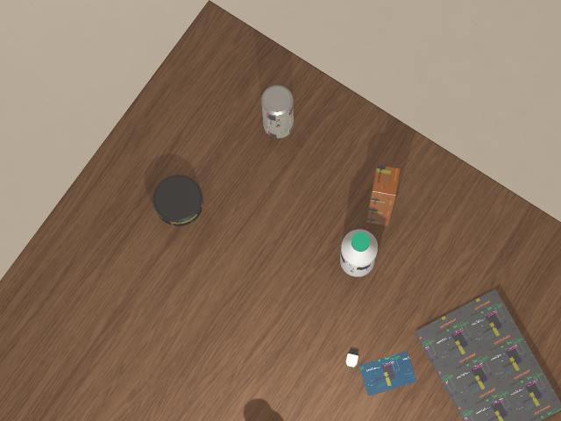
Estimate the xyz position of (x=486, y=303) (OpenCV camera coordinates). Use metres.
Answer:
(0.349, 0.157, 2.336)

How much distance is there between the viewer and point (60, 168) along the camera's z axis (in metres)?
3.099

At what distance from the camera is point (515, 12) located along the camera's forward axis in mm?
3180

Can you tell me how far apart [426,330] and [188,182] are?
0.478 m

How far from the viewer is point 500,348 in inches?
91.16

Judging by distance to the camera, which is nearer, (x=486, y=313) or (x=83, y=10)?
(x=486, y=313)

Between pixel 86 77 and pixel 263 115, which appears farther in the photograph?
pixel 86 77

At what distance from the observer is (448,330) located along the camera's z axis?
232.5cm

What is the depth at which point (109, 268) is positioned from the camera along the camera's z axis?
2.373m

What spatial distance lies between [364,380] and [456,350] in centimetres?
16.2

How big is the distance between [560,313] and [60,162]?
1.264 meters

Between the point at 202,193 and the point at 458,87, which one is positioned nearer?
the point at 202,193

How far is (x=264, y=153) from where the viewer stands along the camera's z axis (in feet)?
7.948

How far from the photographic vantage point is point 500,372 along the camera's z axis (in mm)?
2305

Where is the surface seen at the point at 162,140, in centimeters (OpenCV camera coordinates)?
(-20.8, -12.3, 243.1)

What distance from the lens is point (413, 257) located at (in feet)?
7.778

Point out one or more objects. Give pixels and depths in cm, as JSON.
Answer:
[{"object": "bottle", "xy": [358, 253], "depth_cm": 225.3}, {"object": "can", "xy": [178, 200], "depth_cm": 236.6}]

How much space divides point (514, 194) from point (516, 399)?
0.358 m
